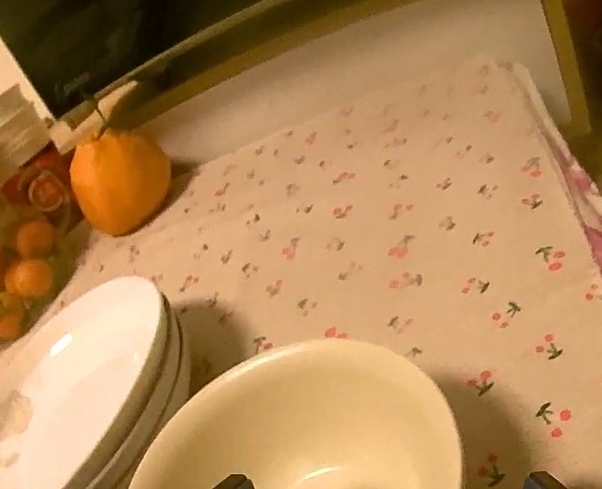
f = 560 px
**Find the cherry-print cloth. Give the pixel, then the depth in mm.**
column 388, row 247, 310 millimeters

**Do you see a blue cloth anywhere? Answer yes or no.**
No.

